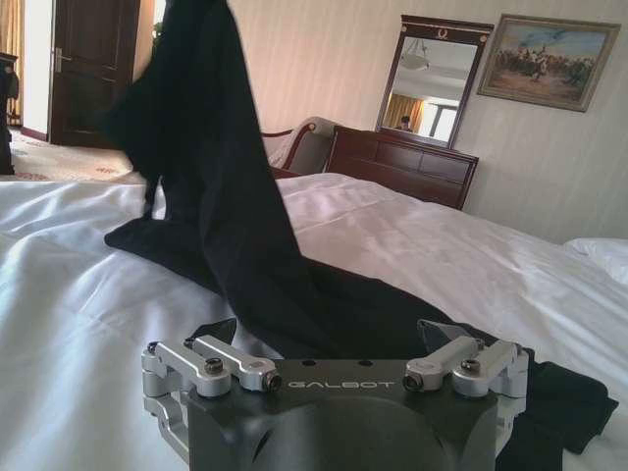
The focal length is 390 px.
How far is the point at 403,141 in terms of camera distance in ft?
9.786

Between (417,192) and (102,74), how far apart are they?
376.6cm

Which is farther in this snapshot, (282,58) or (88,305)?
(282,58)

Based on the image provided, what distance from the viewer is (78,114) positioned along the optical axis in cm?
424.7

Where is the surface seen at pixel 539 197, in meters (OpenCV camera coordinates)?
(1.847, -0.329, 3.082)

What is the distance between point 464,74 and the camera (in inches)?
122.78

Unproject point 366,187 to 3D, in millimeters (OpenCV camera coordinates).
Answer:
(203, -182, 1389)

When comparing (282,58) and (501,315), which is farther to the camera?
(282,58)

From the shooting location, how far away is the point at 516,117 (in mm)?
3057

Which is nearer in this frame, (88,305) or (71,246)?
(88,305)

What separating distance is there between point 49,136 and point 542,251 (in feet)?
15.482

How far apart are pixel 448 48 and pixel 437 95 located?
37.2cm

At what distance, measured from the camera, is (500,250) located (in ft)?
3.028

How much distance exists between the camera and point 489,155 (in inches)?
125.03

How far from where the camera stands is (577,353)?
0.469m

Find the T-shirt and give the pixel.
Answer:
(295,295)

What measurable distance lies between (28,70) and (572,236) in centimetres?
546.7

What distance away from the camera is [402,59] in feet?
10.763
